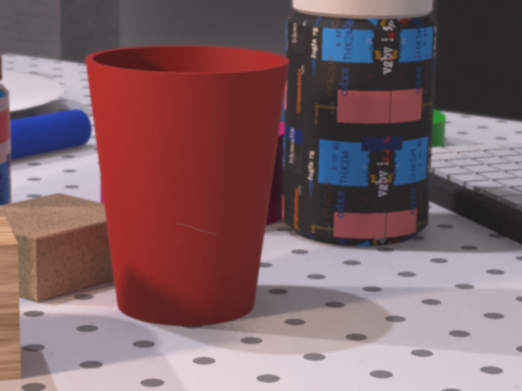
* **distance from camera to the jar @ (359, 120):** 71.6 centimeters
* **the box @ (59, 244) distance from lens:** 63.9 centimeters
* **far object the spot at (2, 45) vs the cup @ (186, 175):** the spot at (2, 45)
